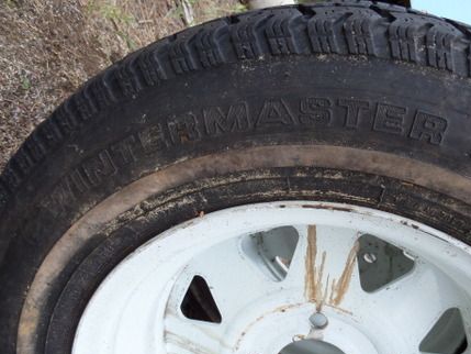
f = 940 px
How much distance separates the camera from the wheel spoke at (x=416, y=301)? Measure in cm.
Close to 78.5 cm.
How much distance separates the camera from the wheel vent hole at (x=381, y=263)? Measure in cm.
Close to 83.0 cm.
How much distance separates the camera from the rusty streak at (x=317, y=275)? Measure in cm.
Close to 78.4 cm.
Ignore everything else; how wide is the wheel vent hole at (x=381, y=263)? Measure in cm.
roughly 4.6 cm
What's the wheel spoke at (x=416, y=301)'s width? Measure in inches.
It's about 2.1 in across.
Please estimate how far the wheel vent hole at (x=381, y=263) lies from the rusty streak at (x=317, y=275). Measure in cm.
About 7.5 cm.
